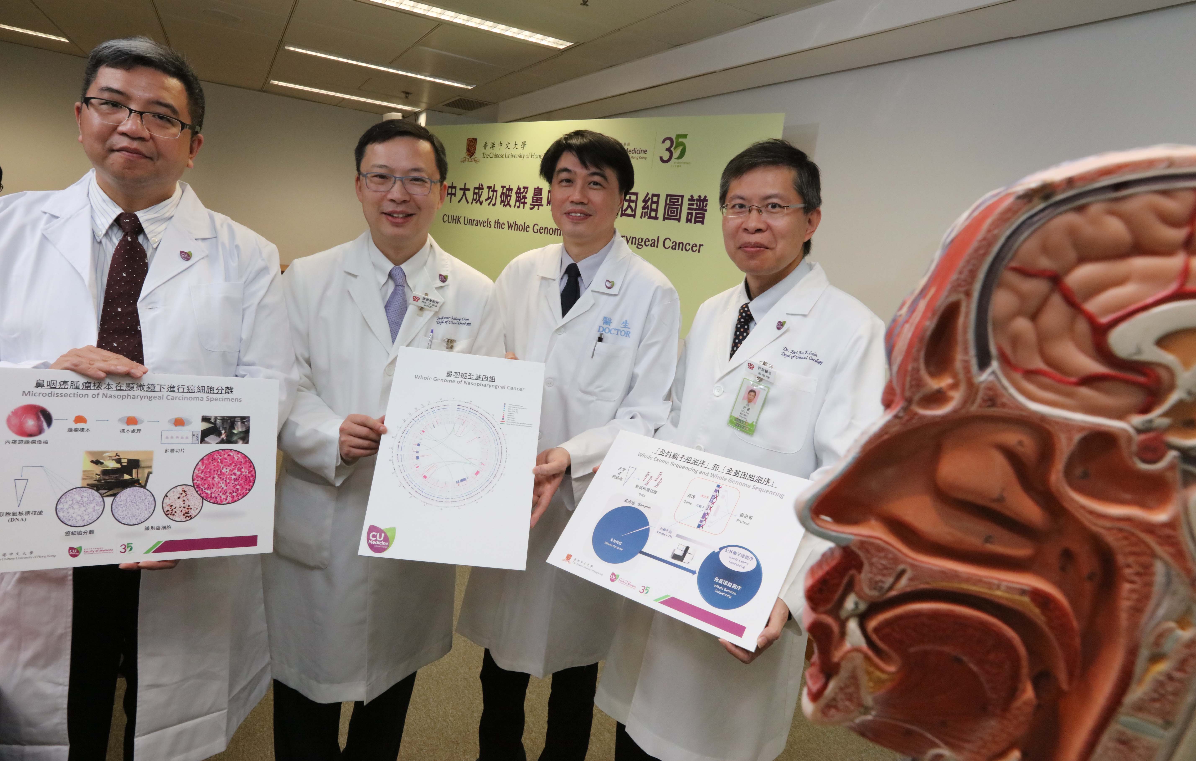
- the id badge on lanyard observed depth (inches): 46.1
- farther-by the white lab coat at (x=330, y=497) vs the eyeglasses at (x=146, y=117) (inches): 7.2
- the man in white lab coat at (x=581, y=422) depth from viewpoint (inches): 54.3
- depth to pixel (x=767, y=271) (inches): 48.5
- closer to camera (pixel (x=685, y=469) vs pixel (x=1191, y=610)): pixel (x=1191, y=610)
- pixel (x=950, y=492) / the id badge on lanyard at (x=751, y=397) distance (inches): 26.7
